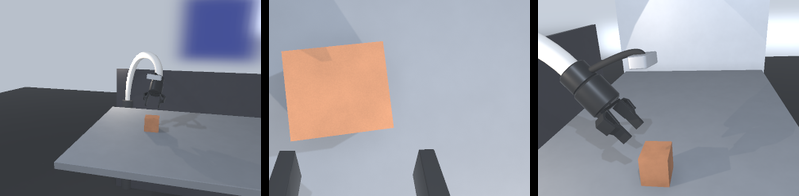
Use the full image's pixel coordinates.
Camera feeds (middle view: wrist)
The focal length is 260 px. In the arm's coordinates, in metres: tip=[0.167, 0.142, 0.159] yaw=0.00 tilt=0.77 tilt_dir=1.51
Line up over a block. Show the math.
Block: pixel (336, 90)
Spot straight below the gripper: (349, 135)
Error right in the image ≈ -0.011 m
Error up in the image ≈ 0.040 m
Image right, in the arm's axes = (cos(yaw), sin(yaw)) = (cos(0.00), sin(0.00)) = (1.000, 0.000)
Image up, in the arm's axes = (-sin(yaw), cos(yaw)) = (0.000, 1.000)
Move = error right × image right + error up × image up = -0.011 × (1.000, 0.000) + 0.040 × (0.000, 1.000) = (-0.011, 0.040) m
Goal = tip + move = (0.167, 0.142) + (-0.011, 0.040) = (0.156, 0.182) m
Length of the move = √((-0.011)² + 0.040²) = 0.041 m
Already lined up (within 0.02 m)? 0.041 ≥ 0.02, so no
